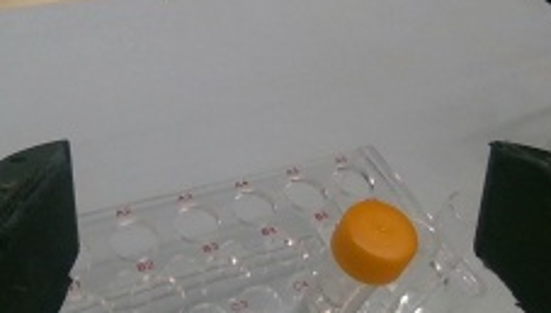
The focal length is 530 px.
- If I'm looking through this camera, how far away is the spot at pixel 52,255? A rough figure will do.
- ~3 in
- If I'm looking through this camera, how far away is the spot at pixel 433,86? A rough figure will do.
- ~16 in
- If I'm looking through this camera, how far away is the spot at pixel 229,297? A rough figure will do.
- ~7 in
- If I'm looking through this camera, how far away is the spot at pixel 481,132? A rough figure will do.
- ~15 in
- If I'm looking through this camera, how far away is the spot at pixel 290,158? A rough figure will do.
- ~13 in
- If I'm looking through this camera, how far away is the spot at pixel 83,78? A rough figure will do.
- ~13 in
